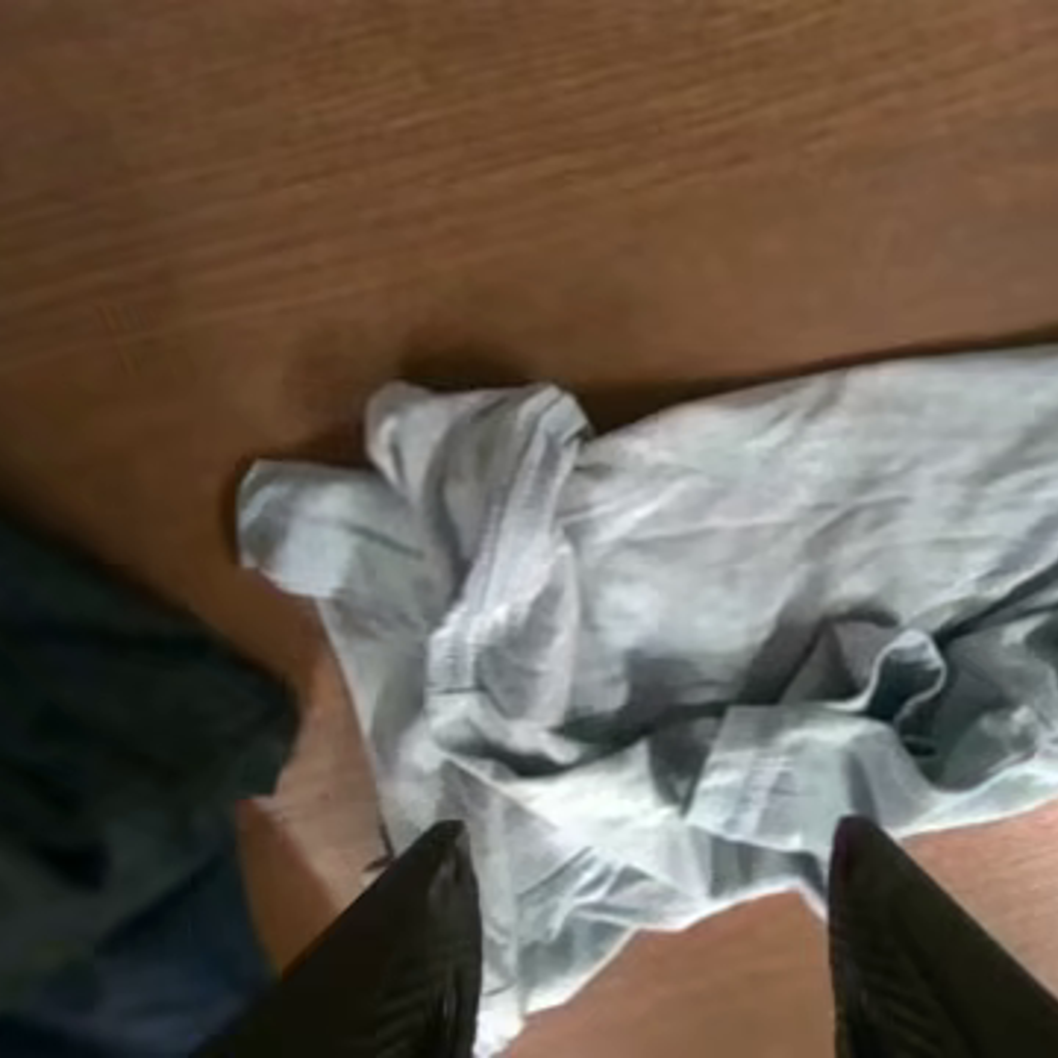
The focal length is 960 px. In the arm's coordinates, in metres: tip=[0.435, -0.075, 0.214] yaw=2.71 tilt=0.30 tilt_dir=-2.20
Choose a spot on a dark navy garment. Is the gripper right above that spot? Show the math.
Dark navy garment: pixel (1, 736)
Spot straight below the gripper: (618, 522)
Error right in the picture: about -0.161 m
Error up in the picture: about -0.047 m
Picture right, in the arm's axes = (cos(yaw), sin(yaw)) = (cos(2.71), sin(2.71)) = (-0.908, 0.418)
Picture up, in the arm's axes = (-sin(yaw), cos(yaw)) = (-0.418, -0.908)
Move = error right * picture right + error up * picture up = -0.161 * (-0.908, 0.418) + (-0.047) * (-0.418, -0.908) = (0.166, -0.025) m
Goal = tip + move = (0.435, -0.075) + (0.166, -0.025) = (0.601, -0.100) m
Length of the move = sqrt(0.166^2 + (-0.025)^2) = 0.168 m
Lined up (within 0.02 m)? 0.168 >= 0.02, so no
